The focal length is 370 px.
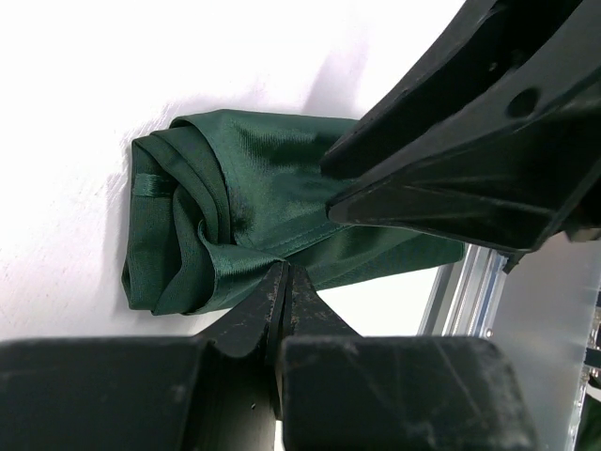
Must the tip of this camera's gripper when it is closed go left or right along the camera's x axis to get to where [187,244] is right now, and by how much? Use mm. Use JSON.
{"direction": "left", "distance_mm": 38}

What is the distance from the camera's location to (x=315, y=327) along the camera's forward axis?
0.083 m

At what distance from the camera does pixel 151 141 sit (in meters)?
0.139

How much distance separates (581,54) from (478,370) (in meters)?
0.089

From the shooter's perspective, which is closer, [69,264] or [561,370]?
[69,264]

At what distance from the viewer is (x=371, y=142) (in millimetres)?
152

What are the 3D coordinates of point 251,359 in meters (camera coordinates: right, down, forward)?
(-0.007, 0.018, 0.052)

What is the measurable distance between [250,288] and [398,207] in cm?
6.6

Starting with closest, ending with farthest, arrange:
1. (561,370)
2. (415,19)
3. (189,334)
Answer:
(189,334) → (415,19) → (561,370)

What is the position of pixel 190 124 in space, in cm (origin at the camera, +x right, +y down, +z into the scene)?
(-4.5, -4.3, 14.7)

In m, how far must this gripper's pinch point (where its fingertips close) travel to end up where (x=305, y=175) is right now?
0.052

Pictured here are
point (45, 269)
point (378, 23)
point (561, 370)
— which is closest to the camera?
point (45, 269)

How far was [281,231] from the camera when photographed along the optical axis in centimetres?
16.7

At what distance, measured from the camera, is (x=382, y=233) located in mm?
201

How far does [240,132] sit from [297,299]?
83 mm

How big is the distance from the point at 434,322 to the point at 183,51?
0.264 metres

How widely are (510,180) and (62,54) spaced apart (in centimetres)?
15.8

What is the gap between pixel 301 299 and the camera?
0.336 feet

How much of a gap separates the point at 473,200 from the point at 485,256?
0.256 meters

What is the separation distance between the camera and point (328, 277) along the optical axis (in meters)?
0.188

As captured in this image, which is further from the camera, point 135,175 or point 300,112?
point 300,112

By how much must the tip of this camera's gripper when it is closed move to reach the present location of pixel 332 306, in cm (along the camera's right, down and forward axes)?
(2.4, 3.0, 7.3)

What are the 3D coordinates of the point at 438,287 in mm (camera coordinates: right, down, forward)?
(111, 47, 301)

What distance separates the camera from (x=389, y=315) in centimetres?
25.9

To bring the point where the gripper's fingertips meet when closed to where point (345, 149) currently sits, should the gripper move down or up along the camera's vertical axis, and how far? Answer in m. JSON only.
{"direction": "up", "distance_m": 0.050}

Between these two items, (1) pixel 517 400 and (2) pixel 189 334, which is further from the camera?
(2) pixel 189 334

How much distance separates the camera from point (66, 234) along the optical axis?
12.9 cm
